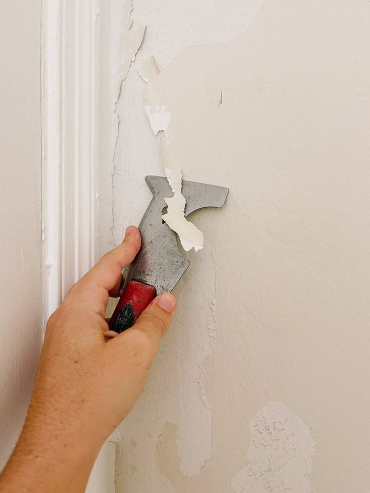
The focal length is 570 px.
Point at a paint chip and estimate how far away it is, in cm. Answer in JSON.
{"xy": [169, 163], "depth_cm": 47.6}
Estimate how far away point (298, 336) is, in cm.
44.5
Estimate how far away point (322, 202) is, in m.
0.431
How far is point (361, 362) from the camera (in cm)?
42.7
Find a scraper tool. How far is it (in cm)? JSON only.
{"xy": [159, 250], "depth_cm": 46.7}
